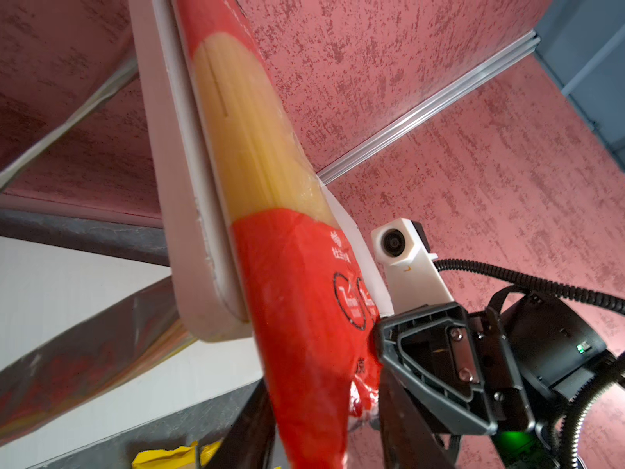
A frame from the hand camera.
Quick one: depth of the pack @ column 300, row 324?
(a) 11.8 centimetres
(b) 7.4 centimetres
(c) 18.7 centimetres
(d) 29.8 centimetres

b

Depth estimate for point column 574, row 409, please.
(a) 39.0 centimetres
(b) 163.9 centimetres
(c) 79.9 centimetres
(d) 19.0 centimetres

d

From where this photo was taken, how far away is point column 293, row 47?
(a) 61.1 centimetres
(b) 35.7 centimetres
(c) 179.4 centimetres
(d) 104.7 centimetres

b

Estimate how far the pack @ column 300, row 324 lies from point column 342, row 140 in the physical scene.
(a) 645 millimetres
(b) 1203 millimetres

a

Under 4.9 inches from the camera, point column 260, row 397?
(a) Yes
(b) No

a

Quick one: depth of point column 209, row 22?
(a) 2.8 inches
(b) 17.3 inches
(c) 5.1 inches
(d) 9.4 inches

c

